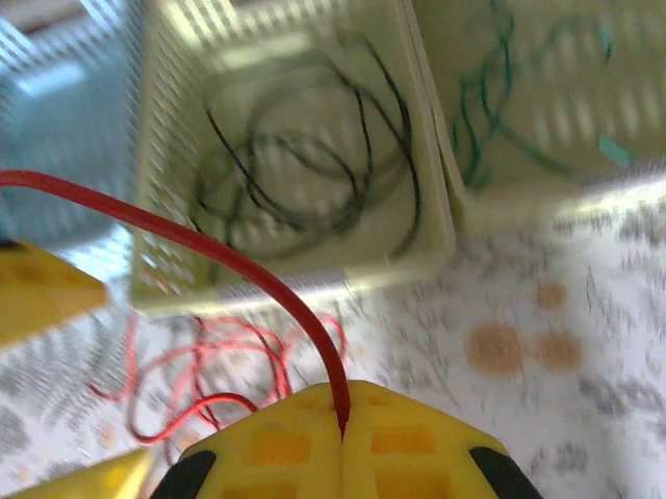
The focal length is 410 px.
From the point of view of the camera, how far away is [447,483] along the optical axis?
2.26 inches

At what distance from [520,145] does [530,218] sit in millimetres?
75

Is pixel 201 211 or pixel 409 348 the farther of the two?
pixel 201 211

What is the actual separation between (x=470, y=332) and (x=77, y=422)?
0.32m

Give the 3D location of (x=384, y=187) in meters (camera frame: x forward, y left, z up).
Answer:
(0.335, -0.040, 0.051)

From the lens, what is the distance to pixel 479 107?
1.116 ft

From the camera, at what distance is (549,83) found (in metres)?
0.33

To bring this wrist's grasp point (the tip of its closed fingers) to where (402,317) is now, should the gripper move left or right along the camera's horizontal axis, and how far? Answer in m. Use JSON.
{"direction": "right", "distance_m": 0.048}

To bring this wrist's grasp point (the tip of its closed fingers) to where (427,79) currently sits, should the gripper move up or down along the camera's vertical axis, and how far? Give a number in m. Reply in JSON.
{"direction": "up", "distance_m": 0.148}

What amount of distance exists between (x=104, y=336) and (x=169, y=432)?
107 millimetres

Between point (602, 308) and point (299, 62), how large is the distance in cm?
33.7

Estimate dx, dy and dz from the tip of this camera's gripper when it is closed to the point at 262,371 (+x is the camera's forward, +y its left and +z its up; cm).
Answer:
(21.8, 5.7, -5.8)

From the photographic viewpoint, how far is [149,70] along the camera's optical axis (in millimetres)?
331

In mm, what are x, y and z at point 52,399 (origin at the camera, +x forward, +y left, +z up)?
(343, 242, -129)

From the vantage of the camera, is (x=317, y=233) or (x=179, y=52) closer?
(x=317, y=233)

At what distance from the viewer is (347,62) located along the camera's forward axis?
38.6 centimetres

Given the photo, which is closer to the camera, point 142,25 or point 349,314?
point 349,314

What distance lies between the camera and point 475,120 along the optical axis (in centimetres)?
33.7

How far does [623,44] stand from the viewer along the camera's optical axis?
33.1 centimetres

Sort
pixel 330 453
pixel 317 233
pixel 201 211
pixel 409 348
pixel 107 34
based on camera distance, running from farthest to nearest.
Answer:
pixel 107 34 > pixel 201 211 > pixel 317 233 > pixel 409 348 > pixel 330 453

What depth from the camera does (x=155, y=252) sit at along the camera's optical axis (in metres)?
0.29

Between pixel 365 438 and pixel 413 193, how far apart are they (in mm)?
278

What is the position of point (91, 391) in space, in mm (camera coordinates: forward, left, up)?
(337, 206, -119)

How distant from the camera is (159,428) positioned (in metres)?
0.31

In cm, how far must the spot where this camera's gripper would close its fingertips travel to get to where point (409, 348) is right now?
21.0

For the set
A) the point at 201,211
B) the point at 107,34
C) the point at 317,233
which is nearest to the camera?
the point at 317,233

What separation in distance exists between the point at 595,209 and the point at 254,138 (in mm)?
287
